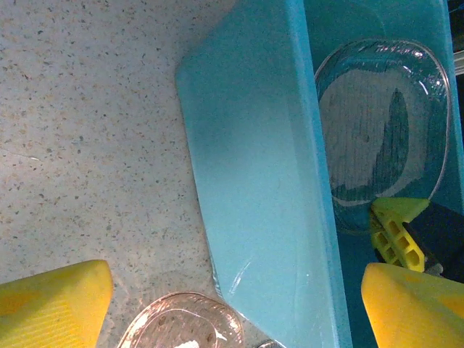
Input: Would moving the gripper 14 cm in its pointing direction leave it still before the bin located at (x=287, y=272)? (yes/no)
Output: no
Input: to reach the bin do the jaws go right? (yes/no)
Output: yes
